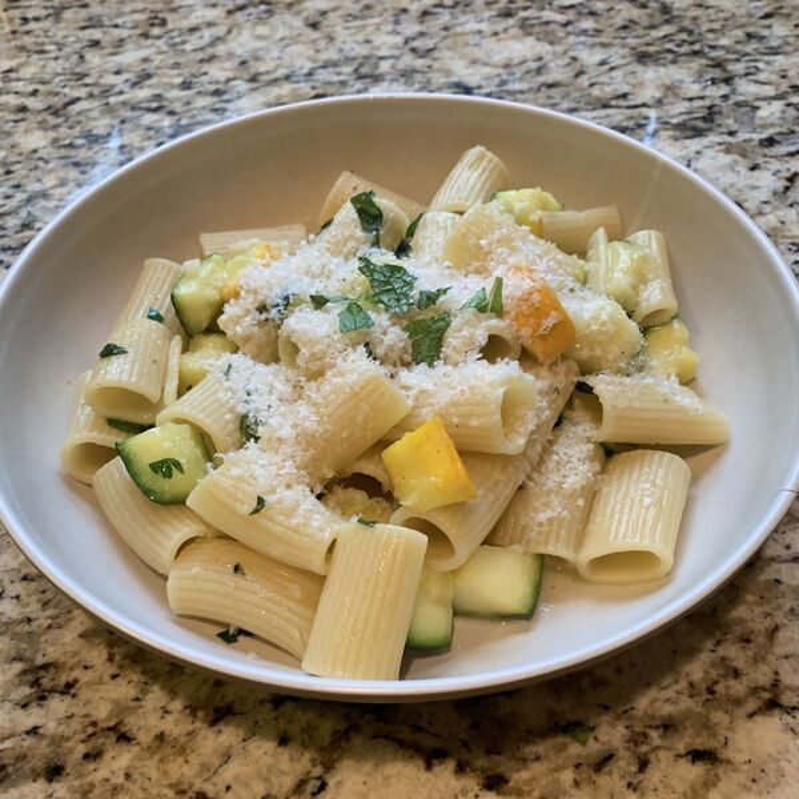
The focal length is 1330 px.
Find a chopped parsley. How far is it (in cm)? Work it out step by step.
Pixel: (389, 284)
Edges: (361, 256), (410, 305)
Apparent span = √((410 - 361)² + (305 - 256)²) = 69 px
Actual span ≈ 2.0 cm
Depth = focal length × actual span / apparent span = 1330 × 2.0 / 69 = 38.6 cm
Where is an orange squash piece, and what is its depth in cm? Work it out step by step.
Pixel: (541, 320)
Edges: (524, 269), (554, 358)
Apparent span = √((554 - 524)² + (358 - 269)²) = 94 px
Actual span ≈ 2.6 cm
Depth = focal length × actual span / apparent span = 1330 × 2.6 / 94 = 36.8 cm
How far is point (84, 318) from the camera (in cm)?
42.1
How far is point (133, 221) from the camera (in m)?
0.439
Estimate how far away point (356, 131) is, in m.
0.459
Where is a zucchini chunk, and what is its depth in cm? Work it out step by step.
Pixel: (165, 461)
Edges: (120, 457), (208, 462)
Apparent span = √((208 - 120)² + (462 - 457)²) = 88 px
Actual span ≈ 2.4 cm
Depth = focal length × actual span / apparent span = 1330 × 2.4 / 88 = 36.3 cm
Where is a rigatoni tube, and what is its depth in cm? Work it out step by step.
Pixel: (366, 603)
Edges: (341, 677), (392, 525)
Apparent span = √((392 - 341)² + (677 - 525)²) = 160 px
Actual span ≈ 4.1 cm
Depth = focal length × actual span / apparent span = 1330 × 4.1 / 160 = 34.1 cm
